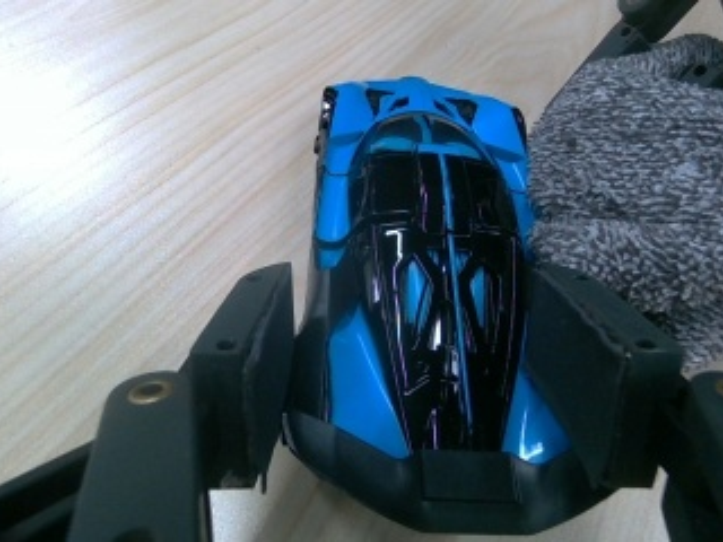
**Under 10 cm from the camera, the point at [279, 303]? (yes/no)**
yes

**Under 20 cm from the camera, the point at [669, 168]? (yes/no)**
yes

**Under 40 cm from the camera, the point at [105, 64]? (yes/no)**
yes

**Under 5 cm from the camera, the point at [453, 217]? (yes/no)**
no

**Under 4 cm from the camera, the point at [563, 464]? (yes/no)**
no

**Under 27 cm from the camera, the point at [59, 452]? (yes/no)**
yes

